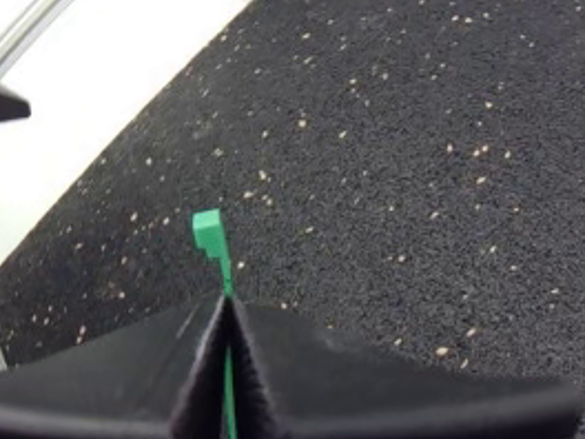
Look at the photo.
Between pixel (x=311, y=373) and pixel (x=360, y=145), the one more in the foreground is pixel (x=311, y=373).
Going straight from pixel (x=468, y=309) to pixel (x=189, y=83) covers 12.5in.
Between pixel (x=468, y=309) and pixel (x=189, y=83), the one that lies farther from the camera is pixel (x=189, y=83).
